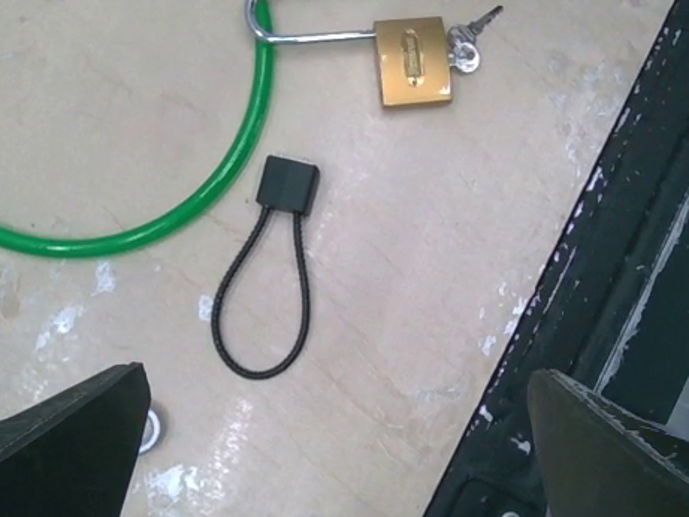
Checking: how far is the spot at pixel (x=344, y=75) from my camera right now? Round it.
43cm
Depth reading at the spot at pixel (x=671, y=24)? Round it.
43cm
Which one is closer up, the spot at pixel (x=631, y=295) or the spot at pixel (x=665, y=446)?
the spot at pixel (x=665, y=446)
